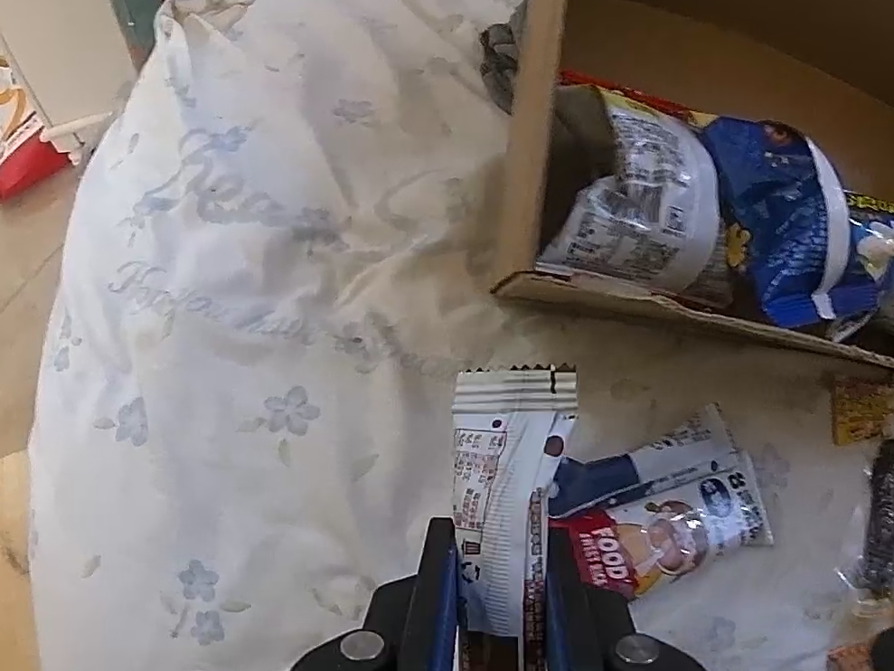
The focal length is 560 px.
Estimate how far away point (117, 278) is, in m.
0.22
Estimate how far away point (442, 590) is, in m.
0.09
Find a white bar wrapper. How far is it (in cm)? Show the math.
Location: (515, 421)
Opposite edges: (512, 637), (515, 371)
Span in the image = √((515 − 512)² + (637 − 371)²) = 266 px
Real span ≈ 5.3 cm
Depth = focal length × real span ÷ span in the image = 560 × 5.3 ÷ 266 = 11.2 cm
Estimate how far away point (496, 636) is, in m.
0.10
